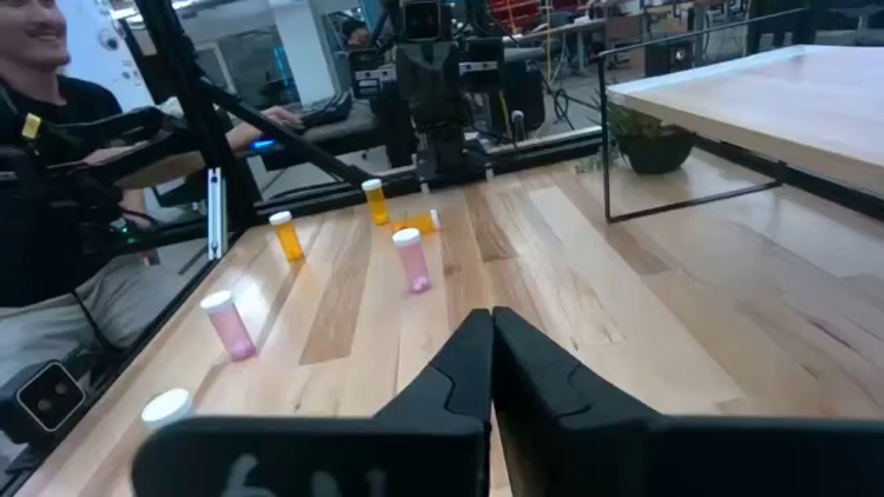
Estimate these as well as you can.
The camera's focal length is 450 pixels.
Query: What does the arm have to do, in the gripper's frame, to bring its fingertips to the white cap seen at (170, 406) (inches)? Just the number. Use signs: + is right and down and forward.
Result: [-7.1, 5.0, 4.8]
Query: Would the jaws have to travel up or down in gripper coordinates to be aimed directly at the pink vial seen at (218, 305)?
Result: down
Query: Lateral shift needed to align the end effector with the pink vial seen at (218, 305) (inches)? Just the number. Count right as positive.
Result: -8.1
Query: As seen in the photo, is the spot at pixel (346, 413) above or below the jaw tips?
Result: below
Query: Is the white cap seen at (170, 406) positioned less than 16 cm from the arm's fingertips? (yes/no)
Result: no
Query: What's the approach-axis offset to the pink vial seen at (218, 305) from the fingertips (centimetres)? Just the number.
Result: 24.2
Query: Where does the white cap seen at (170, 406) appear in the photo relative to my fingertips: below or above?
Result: below
